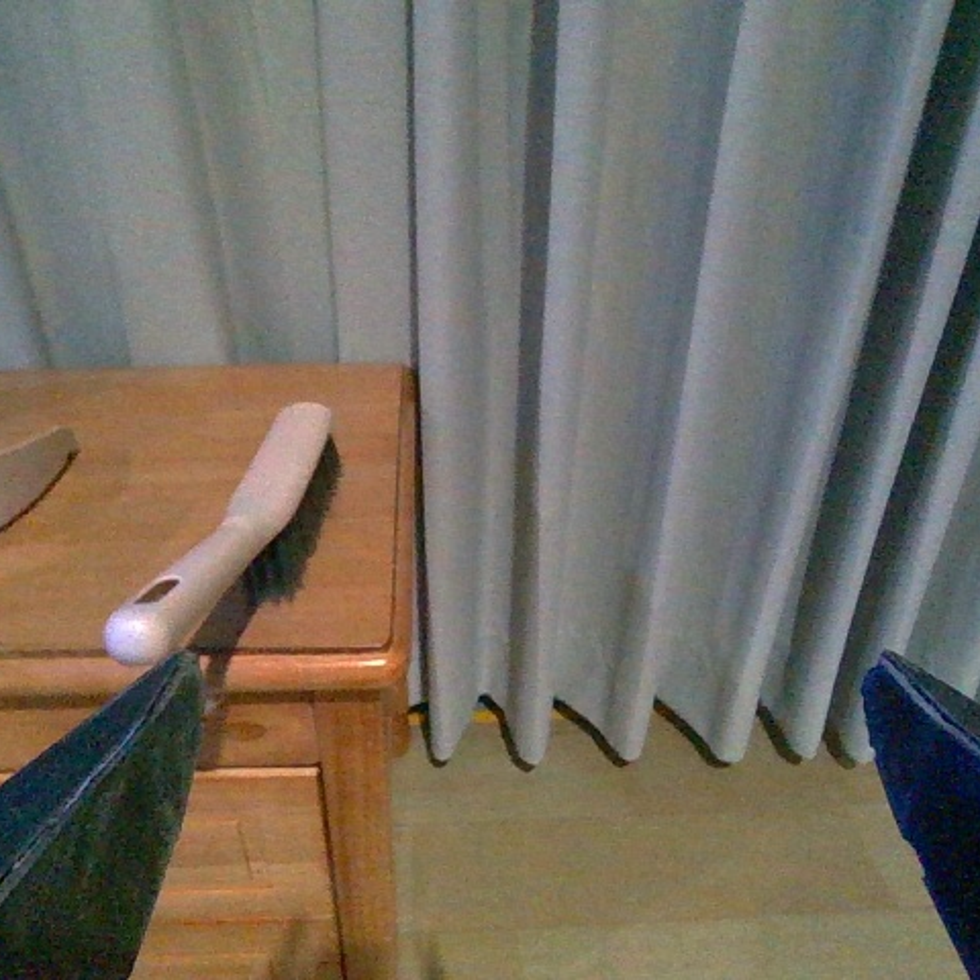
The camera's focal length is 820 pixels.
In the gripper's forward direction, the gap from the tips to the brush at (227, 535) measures 9.8 in.
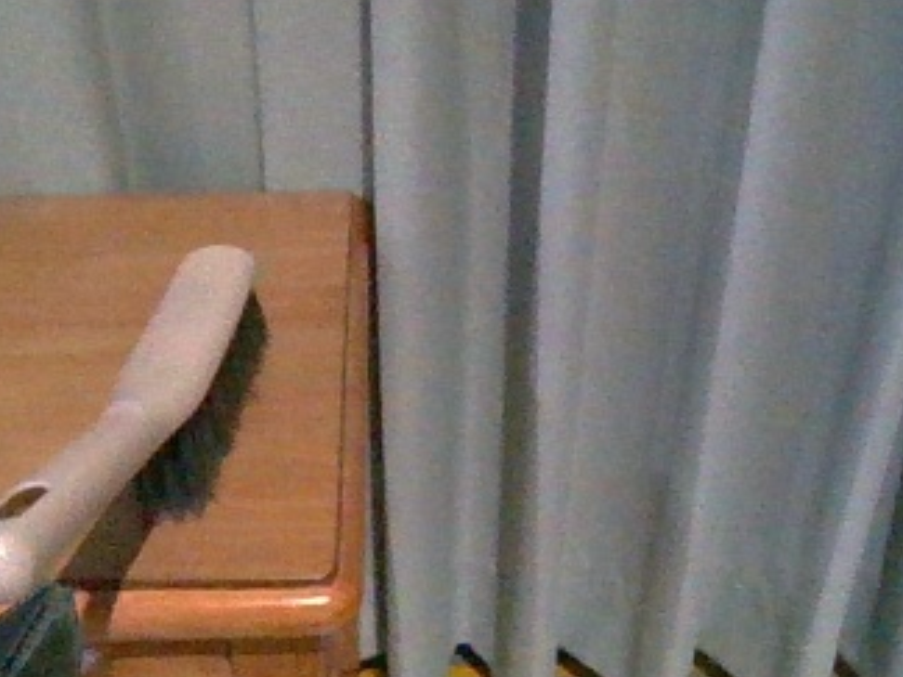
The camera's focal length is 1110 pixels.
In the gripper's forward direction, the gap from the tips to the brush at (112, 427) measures 9.9 in.
